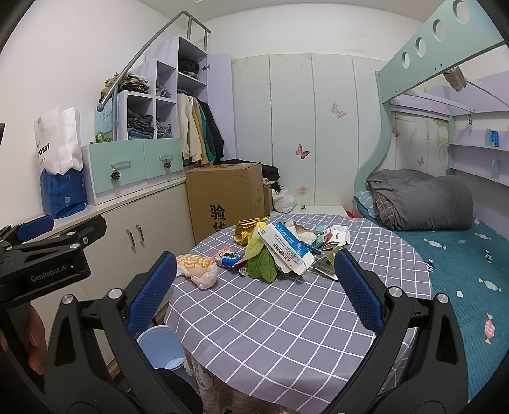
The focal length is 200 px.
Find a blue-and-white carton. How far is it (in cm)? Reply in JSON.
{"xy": [286, 246], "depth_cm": 33.5}
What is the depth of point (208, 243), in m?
0.501
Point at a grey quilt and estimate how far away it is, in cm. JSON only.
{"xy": [419, 199], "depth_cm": 92.1}
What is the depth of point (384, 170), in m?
1.409
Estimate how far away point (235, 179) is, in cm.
114.4
